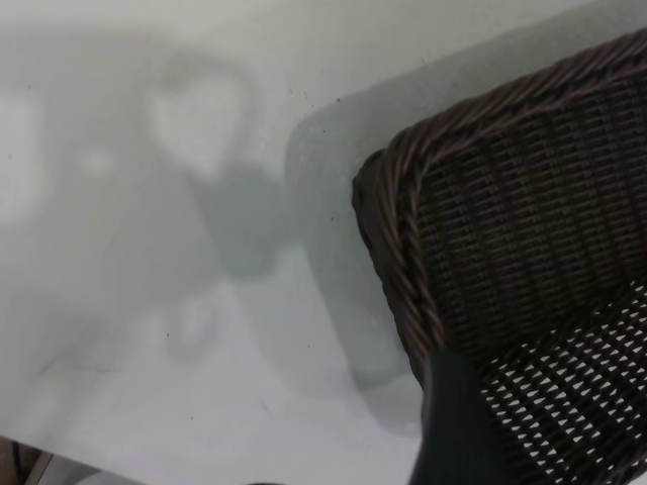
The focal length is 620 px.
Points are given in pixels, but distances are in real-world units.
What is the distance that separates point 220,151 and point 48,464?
7.01 inches

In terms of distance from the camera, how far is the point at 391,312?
35.8cm

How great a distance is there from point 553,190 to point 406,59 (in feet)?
0.383

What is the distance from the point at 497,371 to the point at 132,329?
0.671 feet

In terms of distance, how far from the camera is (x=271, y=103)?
318 millimetres

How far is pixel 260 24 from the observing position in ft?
1.017

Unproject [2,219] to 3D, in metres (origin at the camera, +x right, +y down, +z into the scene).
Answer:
(-0.150, -0.014, 0.286)

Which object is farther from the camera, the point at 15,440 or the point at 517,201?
the point at 517,201

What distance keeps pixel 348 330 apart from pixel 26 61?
20.8 centimetres

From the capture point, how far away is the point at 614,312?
1.241 feet

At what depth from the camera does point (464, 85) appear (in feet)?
1.153

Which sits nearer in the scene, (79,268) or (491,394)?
(79,268)

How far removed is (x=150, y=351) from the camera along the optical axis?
31.6 centimetres

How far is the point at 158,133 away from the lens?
0.302 metres

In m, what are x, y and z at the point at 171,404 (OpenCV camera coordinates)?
(-0.083, 0.081, 0.324)

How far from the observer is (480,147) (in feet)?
1.151

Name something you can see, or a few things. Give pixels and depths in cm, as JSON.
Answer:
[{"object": "basket", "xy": [527, 232], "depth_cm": 36.5}]
